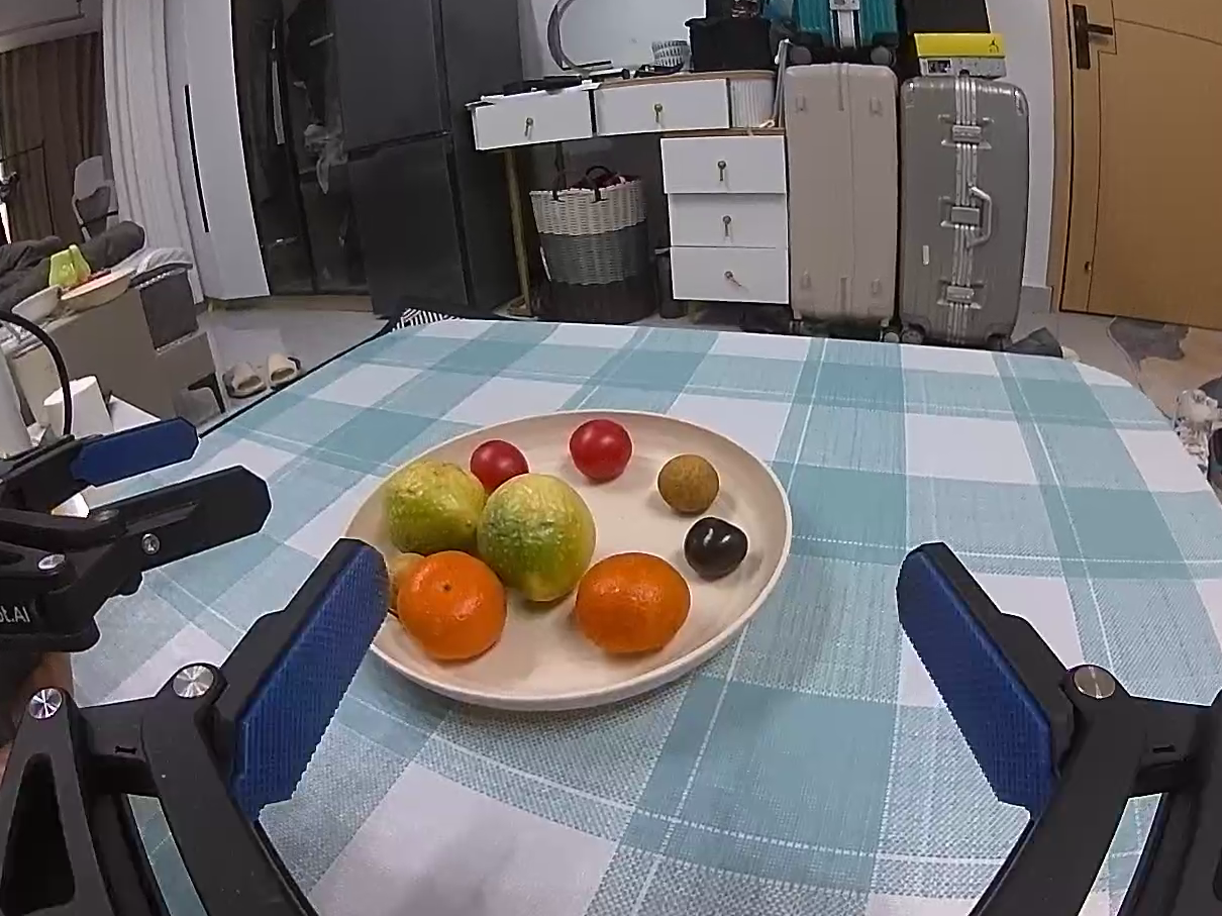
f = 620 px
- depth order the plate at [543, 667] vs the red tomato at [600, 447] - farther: red tomato
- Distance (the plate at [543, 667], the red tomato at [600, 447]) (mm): 138
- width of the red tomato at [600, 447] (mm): 34
